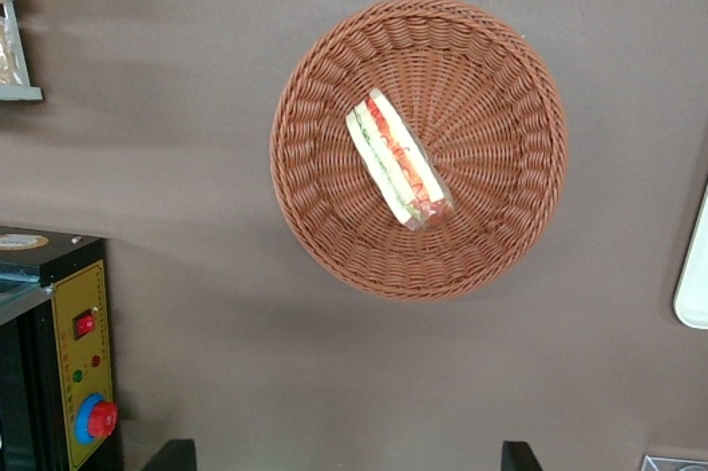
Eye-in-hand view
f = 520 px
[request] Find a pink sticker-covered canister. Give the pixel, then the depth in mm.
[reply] The camera can't see the pink sticker-covered canister from here.
[request] Give the pixel coordinates of the basket.
[reply] (348, 234)
